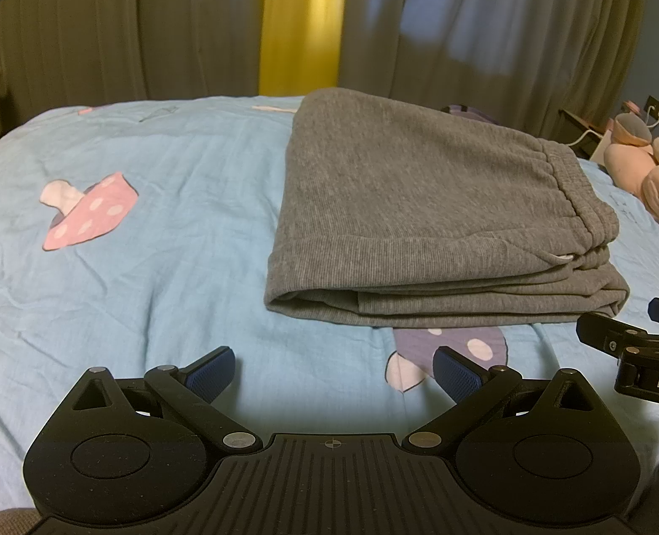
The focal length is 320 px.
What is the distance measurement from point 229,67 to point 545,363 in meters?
1.086

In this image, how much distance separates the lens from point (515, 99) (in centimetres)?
96.5

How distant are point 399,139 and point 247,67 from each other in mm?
869

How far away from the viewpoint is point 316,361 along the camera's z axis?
172 millimetres

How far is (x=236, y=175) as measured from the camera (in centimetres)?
26.4

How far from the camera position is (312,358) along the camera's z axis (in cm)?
17.3

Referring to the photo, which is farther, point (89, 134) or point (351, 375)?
point (89, 134)

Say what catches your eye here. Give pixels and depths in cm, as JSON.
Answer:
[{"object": "grey pants", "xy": [422, 214], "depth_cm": 20.4}, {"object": "light blue bedsheet", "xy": [153, 254], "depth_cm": 19.3}]

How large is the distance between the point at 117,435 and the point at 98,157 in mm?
330

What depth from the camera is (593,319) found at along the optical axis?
0.124 metres

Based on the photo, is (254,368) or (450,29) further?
(450,29)

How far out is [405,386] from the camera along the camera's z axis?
17.0 cm

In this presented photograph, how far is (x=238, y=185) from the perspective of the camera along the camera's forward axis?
0.254 m

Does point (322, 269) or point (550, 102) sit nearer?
point (322, 269)

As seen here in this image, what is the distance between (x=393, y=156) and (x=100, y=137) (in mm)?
347

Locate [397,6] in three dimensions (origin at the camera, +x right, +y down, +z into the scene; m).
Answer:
(0.207, -0.805, 0.707)

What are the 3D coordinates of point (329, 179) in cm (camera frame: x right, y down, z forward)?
(0.0, -5.9, 20.6)

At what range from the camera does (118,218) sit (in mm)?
209
